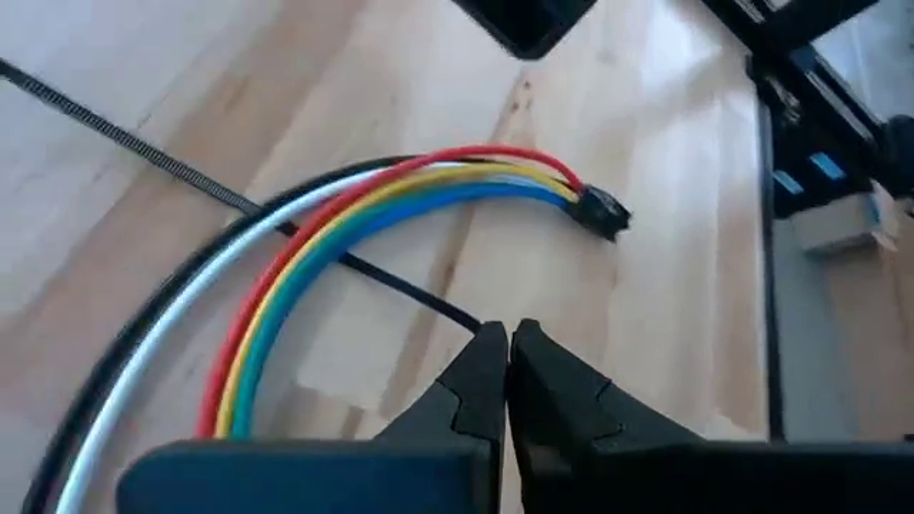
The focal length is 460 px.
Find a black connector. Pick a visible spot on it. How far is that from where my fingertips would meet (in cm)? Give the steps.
Where the fingertips would meet: at (502, 342), depth ≈ 11.0 cm
Black connector: at (607, 214), depth ≈ 24.3 cm
Ahead = object depth − fingertip depth = 24.3 − 11.0 = 13.3 cm
Right of the fingertips ≈ 6.8 cm
Down from the fingertips ≈ -4.3 cm
Distance = √(ahead² + right² + down²) = √(13.3² + 6.8² + (-4.3)²) = 15.5 cm
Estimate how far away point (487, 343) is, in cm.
9.1
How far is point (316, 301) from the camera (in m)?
0.165
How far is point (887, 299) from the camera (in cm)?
212.7
